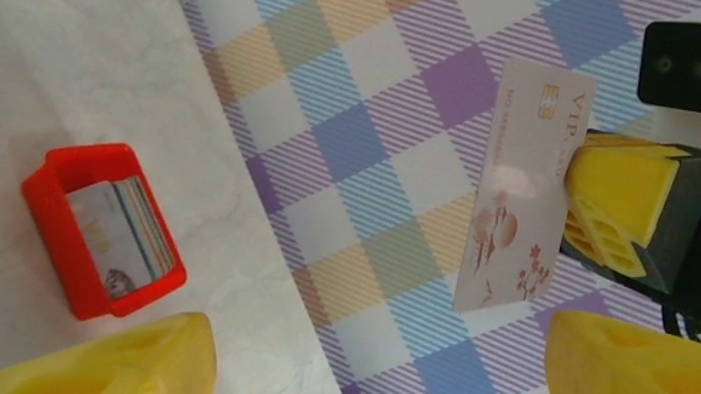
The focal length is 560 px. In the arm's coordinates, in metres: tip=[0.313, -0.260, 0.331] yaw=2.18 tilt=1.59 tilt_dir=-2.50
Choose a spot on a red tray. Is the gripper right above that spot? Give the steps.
Red tray: at (100, 230)
Going straight down, the gripper lands: below the picture
Error right in the picture ≈ 0.042 m
Error up in the picture ≈ 0.290 m
Picture right, in the arm's axes = (cos(yaw), sin(yaw)) = (cos(2.18), sin(2.18)) = (-0.572, 0.820)
Picture up, in the arm's axes = (-sin(yaw), cos(yaw)) = (-0.820, -0.572)
Move = error right × picture right + error up × picture up = 0.042 × (-0.572, 0.820) + 0.290 × (-0.820, -0.572) = (-0.262, -0.131) m
New position = tip + move = (0.313, -0.260) + (-0.262, -0.131) = (0.051, -0.391) m
Distance to move = √((-0.262)² + (-0.131)²) = 0.293 m
Lined up (within 0.02 m)? 0.293 ≥ 0.02, so no
